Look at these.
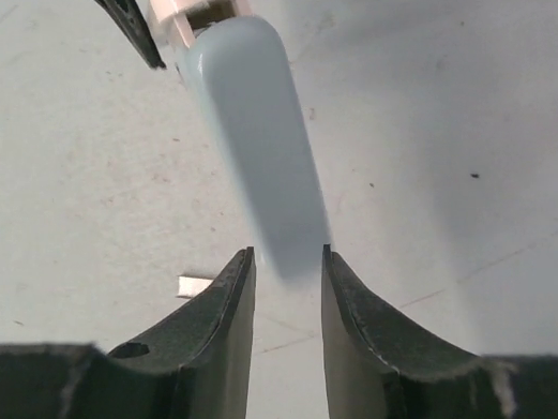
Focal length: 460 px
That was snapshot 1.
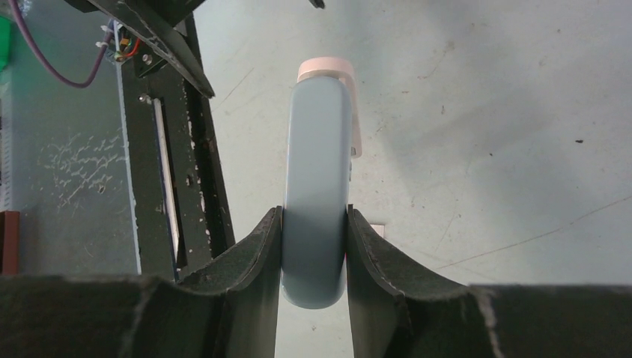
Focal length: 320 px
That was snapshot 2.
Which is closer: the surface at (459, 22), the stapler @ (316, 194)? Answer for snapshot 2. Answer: the stapler @ (316, 194)
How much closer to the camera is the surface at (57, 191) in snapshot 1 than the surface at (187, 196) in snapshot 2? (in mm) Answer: 96 millimetres
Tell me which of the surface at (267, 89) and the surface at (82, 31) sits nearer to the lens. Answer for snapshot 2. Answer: the surface at (267, 89)
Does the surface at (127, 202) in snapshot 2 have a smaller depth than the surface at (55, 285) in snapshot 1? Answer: no
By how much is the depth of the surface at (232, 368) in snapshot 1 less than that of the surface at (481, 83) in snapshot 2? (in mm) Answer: 170 millimetres
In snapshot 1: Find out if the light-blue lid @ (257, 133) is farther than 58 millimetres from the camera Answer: yes
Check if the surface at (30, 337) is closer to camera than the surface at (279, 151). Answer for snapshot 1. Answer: no
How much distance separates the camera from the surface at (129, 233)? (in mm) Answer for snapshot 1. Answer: 287 millimetres
